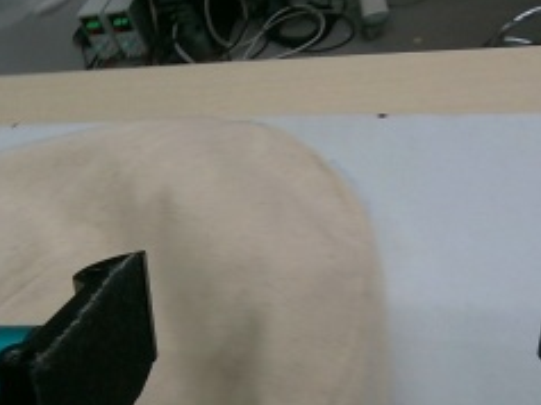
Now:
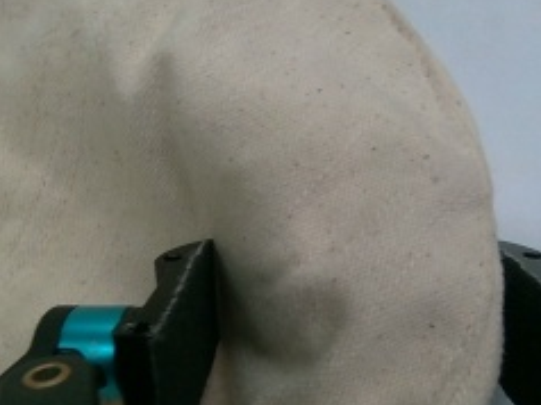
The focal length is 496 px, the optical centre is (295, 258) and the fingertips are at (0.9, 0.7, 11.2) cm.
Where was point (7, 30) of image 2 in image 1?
[74, 172]
